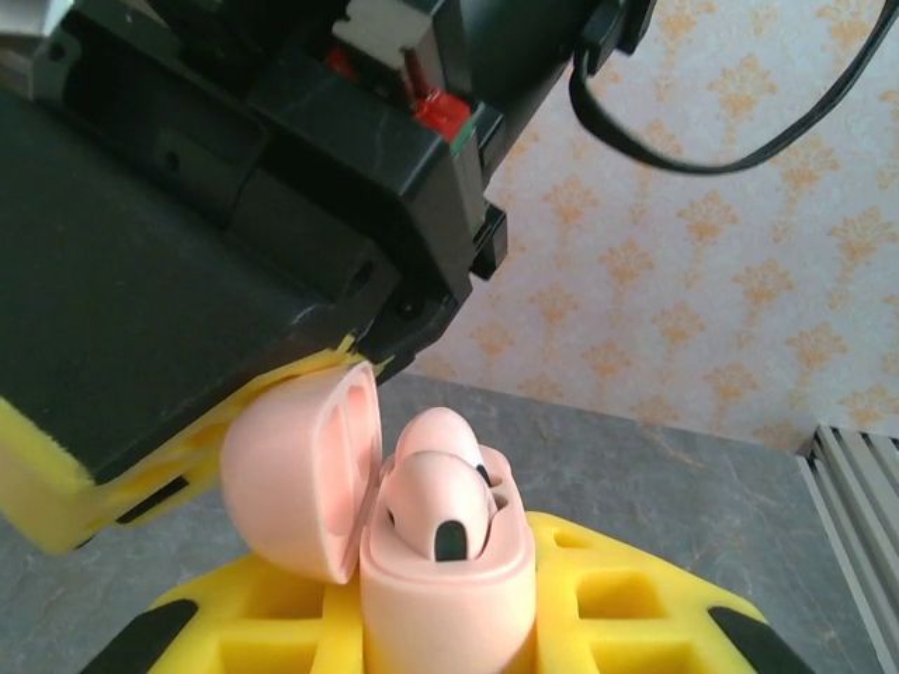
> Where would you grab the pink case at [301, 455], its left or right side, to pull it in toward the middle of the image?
Right.
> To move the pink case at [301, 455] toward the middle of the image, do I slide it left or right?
Right.
